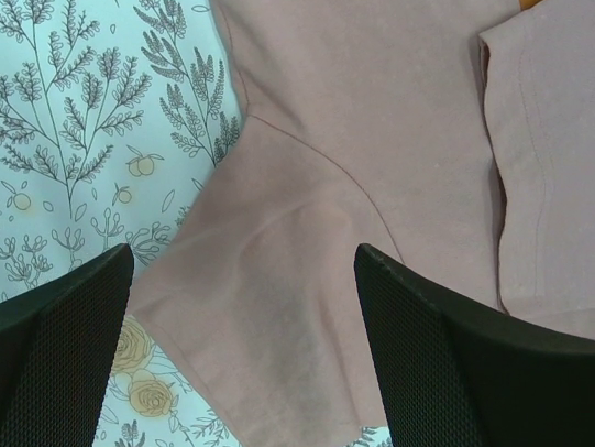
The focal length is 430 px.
**Question:** How much left-right adjustment before the fingers are lined up with the pink cloth seen at (350, 26)? Reply in plain English.
**Answer:** For the pink cloth seen at (350, 26): 5.1 centimetres right.

**Question:** sideways move needed to align with the floral table covering? Reply in plain English.
**Answer:** Something like 9.0 centimetres left.

**Question:** At what distance from the camera does the pink cloth seen at (350, 26) appear? Reply in plain English.
**Answer:** About 20.9 centimetres.

**Question:** Robot, how far forward along the gripper's axis is the floral table covering from your fingertips? Reply in plain English.
**Answer:** 9.0 centimetres.

